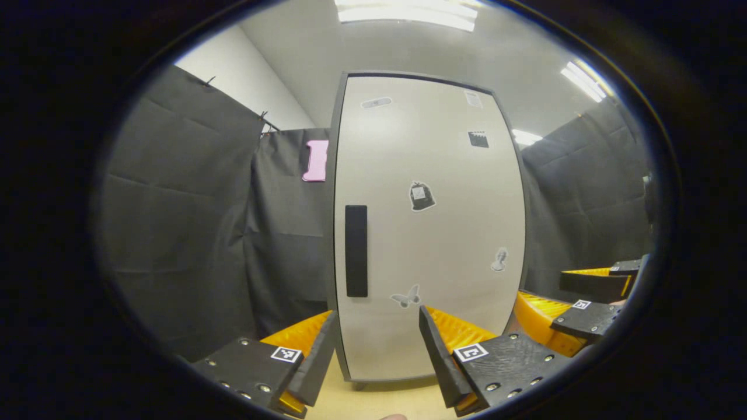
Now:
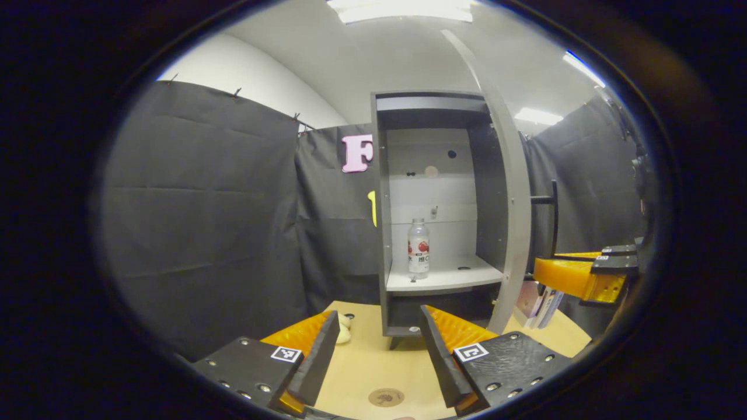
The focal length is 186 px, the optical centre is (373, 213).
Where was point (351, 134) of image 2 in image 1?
[318, 138]
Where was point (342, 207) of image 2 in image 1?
[296, 220]
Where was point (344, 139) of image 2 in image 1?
[309, 143]
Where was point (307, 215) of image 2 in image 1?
[257, 228]
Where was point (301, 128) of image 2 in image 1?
[265, 128]
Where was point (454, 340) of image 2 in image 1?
on the gripper
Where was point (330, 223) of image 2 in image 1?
[281, 239]
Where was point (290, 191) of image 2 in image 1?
[241, 197]
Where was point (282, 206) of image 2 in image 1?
[229, 214]
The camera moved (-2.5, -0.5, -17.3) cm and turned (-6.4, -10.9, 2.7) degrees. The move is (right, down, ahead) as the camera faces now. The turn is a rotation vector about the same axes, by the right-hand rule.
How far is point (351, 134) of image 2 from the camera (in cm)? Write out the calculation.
Same point in image 1: (318, 138)
Lens distortion: too large to triangulate
Depth by eye ~ 123.7 cm
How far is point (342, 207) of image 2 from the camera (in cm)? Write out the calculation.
Same point in image 1: (296, 220)
Lens distortion: small
Without the rotation = (296, 220) rotated by (6.4, 10.9, -2.7) degrees = (335, 202)
Shift in x = 335 - 342 = -7 px, too small to triangulate
Depth by eye ~ 114.6 cm
